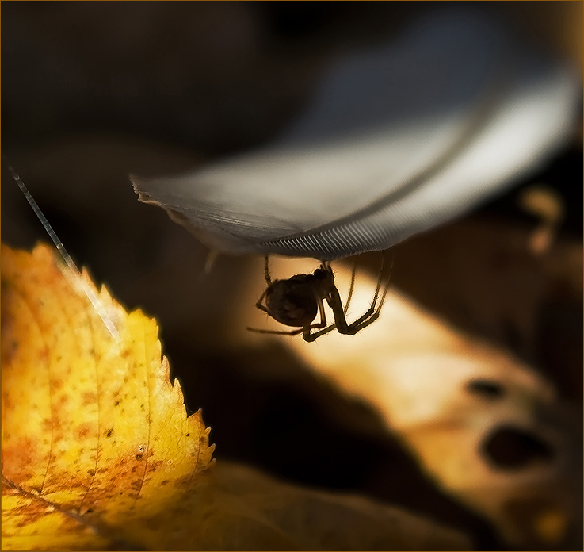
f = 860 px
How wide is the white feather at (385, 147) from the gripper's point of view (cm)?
1.6cm.
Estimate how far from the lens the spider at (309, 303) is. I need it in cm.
5.6cm.
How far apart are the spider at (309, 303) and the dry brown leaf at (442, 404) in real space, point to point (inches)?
0.7in.
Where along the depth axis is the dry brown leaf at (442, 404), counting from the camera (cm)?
6.7cm.
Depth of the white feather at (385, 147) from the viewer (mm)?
75mm.
